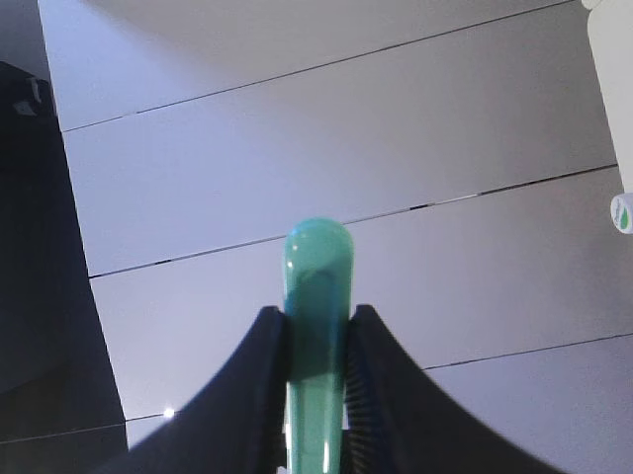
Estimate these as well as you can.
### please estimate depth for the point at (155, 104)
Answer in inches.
49 inches.

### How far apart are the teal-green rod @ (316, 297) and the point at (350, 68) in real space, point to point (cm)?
111 centimeters.

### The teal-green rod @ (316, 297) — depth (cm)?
11 centimeters.

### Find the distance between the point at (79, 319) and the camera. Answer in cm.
276 centimeters.

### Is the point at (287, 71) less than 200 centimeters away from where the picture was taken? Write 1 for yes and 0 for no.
1

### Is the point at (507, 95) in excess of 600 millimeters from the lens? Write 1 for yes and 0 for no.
1

